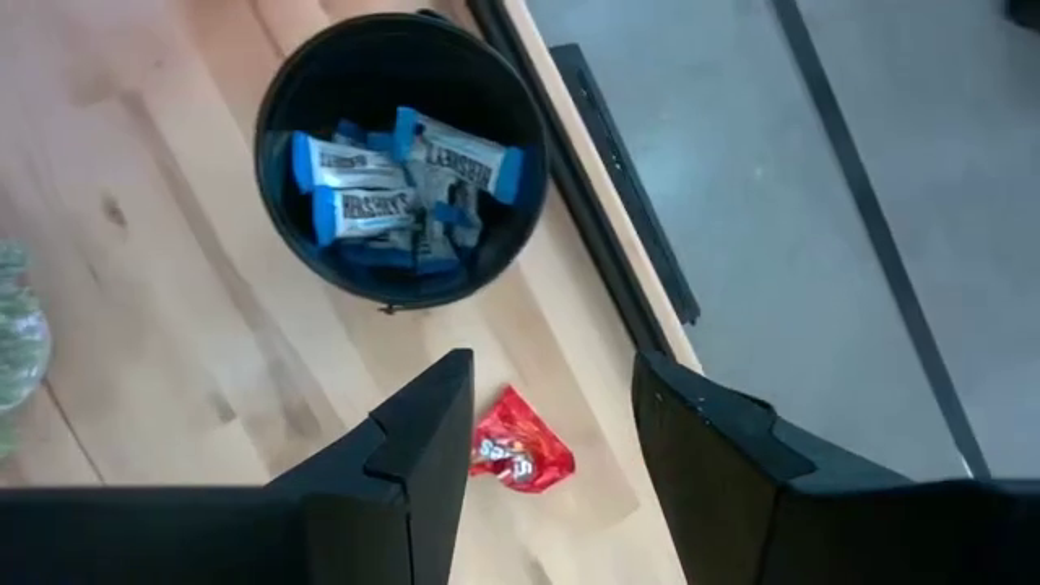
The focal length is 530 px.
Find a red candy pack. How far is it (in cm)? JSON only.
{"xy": [522, 452], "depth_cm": 37.3}
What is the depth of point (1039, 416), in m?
1.567
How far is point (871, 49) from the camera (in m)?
1.474
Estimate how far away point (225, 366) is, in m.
0.349
